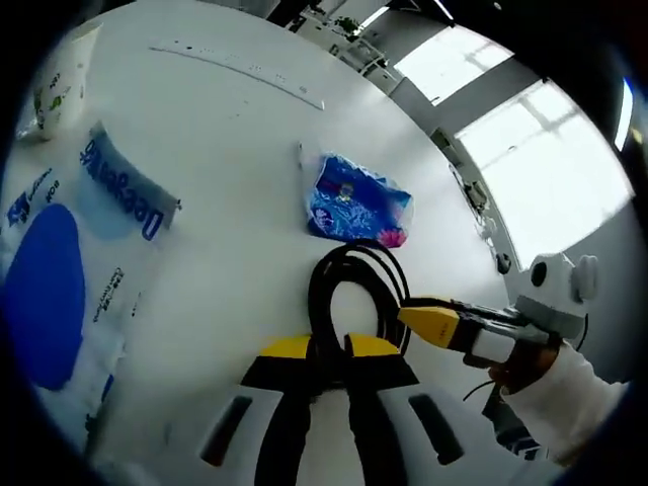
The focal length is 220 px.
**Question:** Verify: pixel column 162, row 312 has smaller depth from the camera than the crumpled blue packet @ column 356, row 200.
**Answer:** Yes

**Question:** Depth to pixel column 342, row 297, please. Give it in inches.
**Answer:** I'd estimate 6 in.

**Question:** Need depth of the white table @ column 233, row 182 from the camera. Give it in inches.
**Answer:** 5 in.

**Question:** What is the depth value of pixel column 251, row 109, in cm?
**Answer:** Maybe 18 cm.

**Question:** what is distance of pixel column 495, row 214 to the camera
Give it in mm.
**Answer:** Pixel column 495, row 214 sits about 1649 mm away.

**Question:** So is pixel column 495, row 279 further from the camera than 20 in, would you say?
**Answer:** Yes

